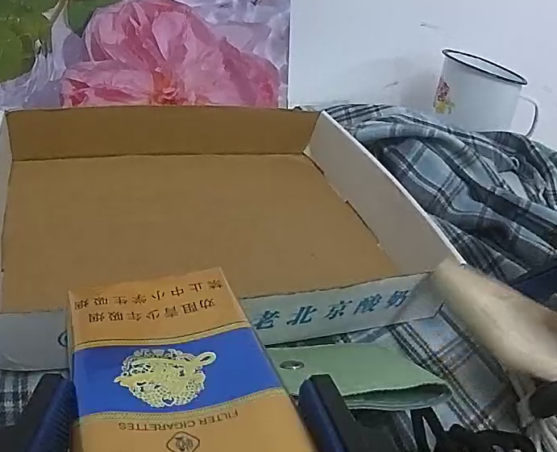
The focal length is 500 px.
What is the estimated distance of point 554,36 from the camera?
683mm

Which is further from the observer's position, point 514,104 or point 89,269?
point 514,104

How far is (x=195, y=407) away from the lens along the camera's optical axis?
10.6cm

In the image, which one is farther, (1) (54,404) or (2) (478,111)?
(2) (478,111)

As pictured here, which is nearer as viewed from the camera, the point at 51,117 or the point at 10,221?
the point at 10,221

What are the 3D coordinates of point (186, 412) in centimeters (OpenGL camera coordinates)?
(-2.0, -4.2, -10.4)

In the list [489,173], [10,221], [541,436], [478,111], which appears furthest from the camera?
[478,111]

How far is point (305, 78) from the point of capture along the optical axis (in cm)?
55.5

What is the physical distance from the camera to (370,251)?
31.2 centimetres

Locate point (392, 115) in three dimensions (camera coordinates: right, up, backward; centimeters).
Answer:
(10.8, 10.2, -44.6)

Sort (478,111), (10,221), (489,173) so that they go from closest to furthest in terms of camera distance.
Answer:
(10,221), (489,173), (478,111)

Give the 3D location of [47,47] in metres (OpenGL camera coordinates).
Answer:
(-0.169, 0.139, -0.330)

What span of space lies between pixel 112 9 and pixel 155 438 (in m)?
0.34

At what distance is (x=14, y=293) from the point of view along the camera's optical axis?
0.21m

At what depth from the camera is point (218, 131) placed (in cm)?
35.7

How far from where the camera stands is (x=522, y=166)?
49.6 cm

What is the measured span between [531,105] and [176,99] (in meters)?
0.62

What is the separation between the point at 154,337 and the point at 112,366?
0.01 metres

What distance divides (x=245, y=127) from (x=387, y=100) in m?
0.32

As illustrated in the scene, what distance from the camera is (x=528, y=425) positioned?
21.1cm

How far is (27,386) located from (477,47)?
2.218 feet

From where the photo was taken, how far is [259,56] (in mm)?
399
